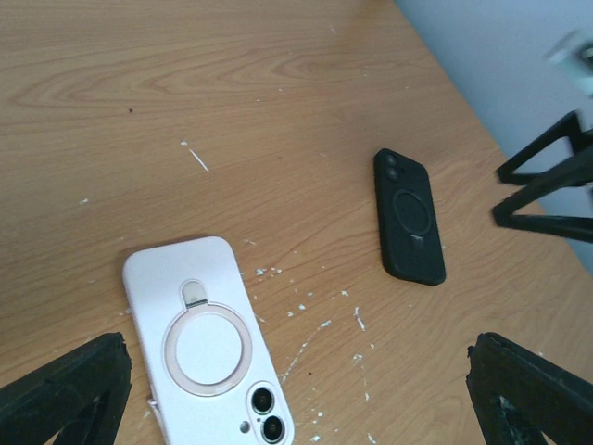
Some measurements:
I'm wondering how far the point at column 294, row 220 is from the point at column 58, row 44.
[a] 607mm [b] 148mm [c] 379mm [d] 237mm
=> d
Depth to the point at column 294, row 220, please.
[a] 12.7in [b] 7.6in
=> a
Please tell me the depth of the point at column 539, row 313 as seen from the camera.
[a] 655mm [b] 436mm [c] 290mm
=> b
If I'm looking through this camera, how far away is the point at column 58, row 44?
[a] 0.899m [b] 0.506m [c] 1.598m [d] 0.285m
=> d
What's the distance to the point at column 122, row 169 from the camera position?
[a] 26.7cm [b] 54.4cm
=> a
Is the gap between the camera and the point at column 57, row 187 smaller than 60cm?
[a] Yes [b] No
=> a
